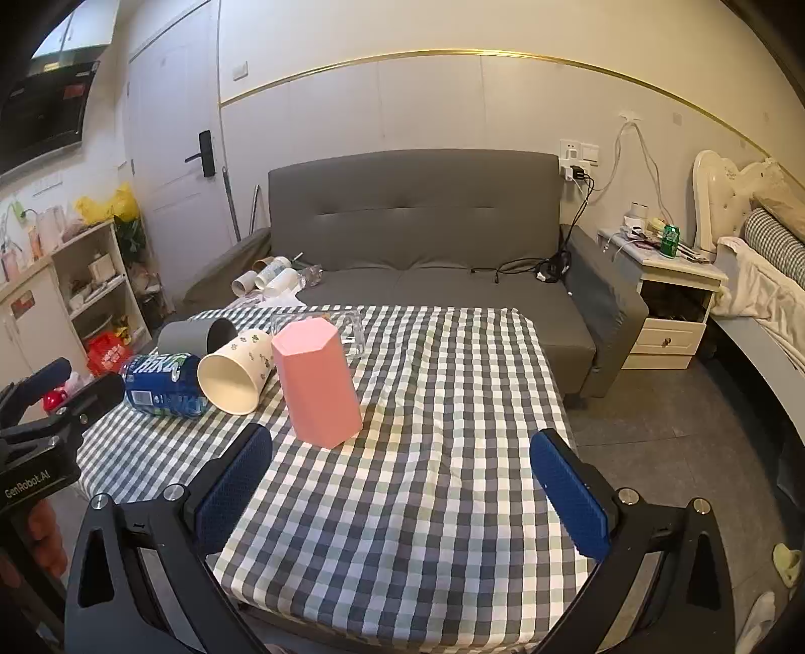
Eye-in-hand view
Question: Of the blue bottle near 161,385 and the pink hexagonal cup near 319,382, how many sit further left in the photo than the pink hexagonal cup near 319,382: one or none?
a) one
b) none
Answer: a

Question: Which way, right or left, would the blue bottle near 161,385 travel in the picture if someone kicked it straight away from the pink hexagonal cup near 319,382?
a) left
b) right
Answer: a

